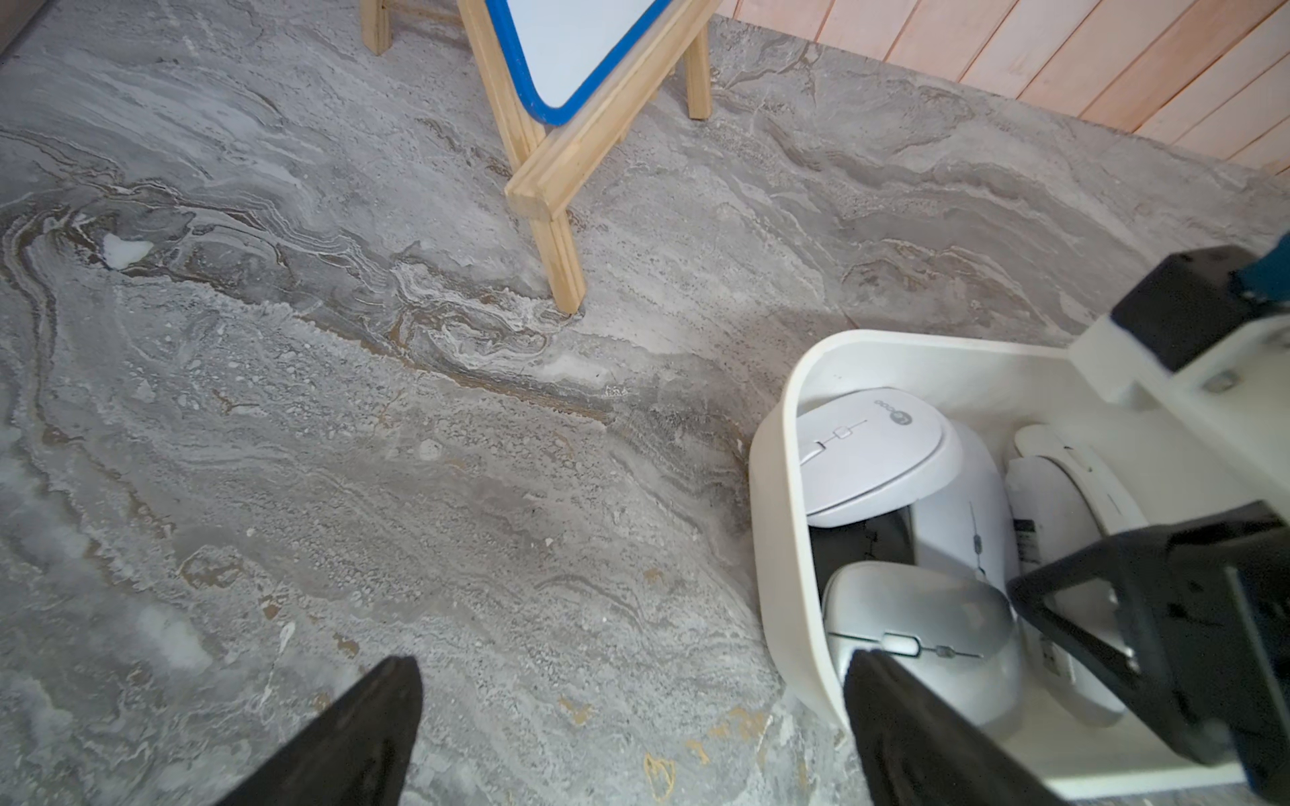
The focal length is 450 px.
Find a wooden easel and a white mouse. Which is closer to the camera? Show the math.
Wooden easel: at (553, 160), depth ≈ 17.6 cm
White mouse: at (880, 451), depth ≈ 20.4 cm
Compare the depths: 17.6 < 20.4
Closer to the camera: wooden easel
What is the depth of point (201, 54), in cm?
26.8
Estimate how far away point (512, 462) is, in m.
0.219
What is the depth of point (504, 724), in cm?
18.3
